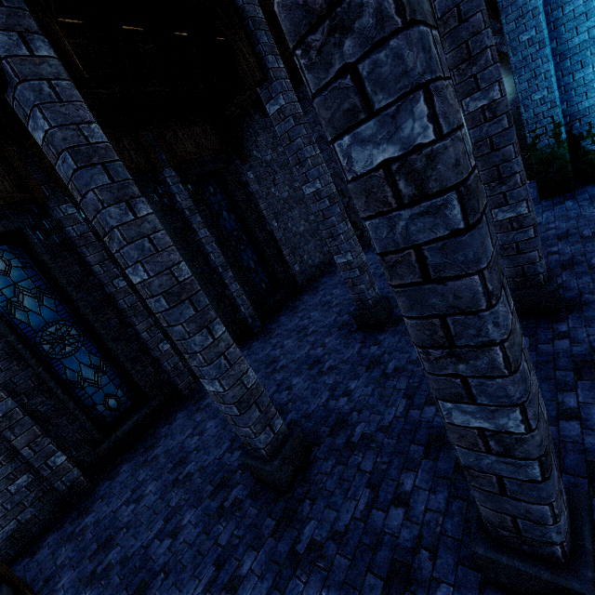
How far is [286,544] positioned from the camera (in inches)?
138

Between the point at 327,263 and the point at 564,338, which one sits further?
the point at 327,263

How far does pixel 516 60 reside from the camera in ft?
26.6

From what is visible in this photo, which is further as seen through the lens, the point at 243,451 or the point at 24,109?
the point at 243,451

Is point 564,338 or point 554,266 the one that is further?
point 554,266

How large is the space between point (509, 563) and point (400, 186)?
2775mm

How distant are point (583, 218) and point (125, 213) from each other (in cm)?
962

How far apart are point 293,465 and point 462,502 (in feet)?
6.91

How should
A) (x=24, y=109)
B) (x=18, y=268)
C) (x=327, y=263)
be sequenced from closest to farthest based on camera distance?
(x=24, y=109) < (x=18, y=268) < (x=327, y=263)

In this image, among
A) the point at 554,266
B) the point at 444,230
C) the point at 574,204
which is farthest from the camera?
the point at 574,204

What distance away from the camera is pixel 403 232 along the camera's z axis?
1444mm

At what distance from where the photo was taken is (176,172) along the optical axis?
916cm

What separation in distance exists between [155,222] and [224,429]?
450 cm

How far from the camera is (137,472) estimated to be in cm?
617

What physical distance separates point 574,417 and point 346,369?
3.45m

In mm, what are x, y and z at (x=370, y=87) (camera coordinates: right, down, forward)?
(298, -857, 1216)

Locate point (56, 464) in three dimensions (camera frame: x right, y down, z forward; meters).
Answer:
(-4.90, 3.39, 6.05)

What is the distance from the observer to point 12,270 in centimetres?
636

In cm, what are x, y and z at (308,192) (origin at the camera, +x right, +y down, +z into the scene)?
(22, -218, 620)

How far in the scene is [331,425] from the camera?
4.86 meters

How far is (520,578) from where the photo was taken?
2.17 m

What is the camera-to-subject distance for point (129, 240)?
316 centimetres

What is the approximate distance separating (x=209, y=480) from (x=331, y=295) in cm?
676
